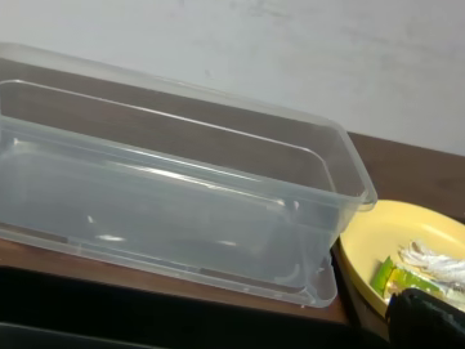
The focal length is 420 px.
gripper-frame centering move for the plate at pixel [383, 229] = right: 198 millimeters / down: 169 millimeters
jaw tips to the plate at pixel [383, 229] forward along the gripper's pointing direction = 279 millimeters
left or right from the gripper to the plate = right
